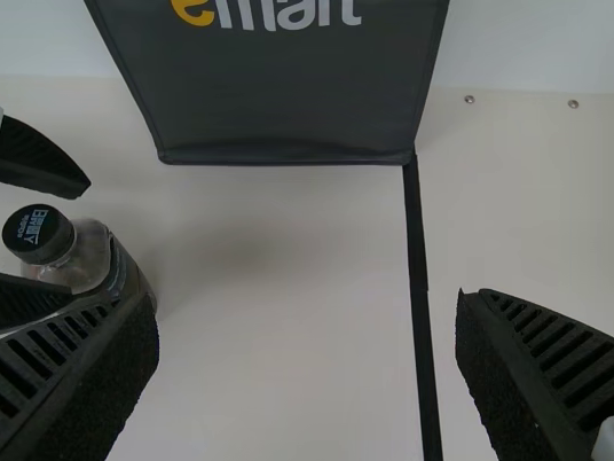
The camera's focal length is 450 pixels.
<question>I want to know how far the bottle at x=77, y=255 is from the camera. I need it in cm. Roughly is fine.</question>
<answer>33 cm</answer>
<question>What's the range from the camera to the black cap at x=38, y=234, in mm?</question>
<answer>299 mm</answer>
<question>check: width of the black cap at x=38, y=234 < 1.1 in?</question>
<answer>no</answer>
